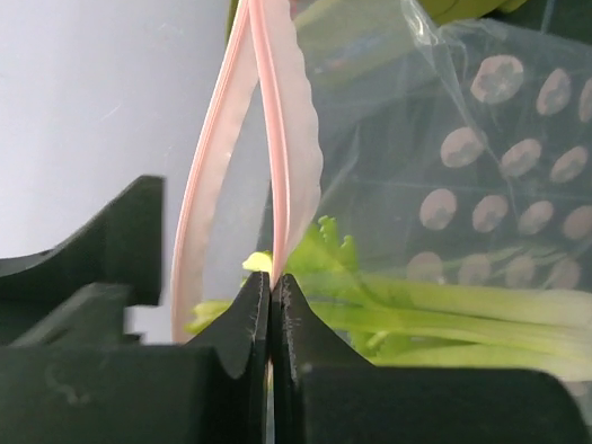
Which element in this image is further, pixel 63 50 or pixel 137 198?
pixel 63 50

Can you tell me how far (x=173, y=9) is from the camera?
2.268 feet

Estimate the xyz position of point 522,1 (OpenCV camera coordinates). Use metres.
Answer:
(0.216, -0.210, 0.431)

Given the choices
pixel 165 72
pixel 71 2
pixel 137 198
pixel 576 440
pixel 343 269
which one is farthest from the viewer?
pixel 165 72

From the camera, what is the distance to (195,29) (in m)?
0.714

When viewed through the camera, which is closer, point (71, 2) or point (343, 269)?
point (343, 269)

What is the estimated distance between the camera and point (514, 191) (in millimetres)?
223

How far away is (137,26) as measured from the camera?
66.6 cm

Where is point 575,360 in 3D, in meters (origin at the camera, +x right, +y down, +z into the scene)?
(0.119, 0.059, 0.190)

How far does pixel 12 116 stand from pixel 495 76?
24.35 inches

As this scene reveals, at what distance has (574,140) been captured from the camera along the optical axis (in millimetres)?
225

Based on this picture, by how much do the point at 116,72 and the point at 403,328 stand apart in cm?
64.7

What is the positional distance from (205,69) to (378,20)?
0.555 m

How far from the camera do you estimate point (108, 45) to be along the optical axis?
64.8 centimetres

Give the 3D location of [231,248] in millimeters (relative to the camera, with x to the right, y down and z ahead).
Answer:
(-115, 48, 785)

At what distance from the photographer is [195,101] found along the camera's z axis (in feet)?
2.395

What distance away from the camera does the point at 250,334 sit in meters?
0.090

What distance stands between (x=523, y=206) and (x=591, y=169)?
0.131ft

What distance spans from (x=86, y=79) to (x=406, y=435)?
721 mm

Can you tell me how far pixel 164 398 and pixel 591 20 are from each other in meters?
0.471

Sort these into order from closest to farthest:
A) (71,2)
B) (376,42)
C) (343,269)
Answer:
(343,269) → (376,42) → (71,2)

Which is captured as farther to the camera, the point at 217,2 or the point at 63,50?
the point at 217,2

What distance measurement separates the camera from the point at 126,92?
67.1 centimetres
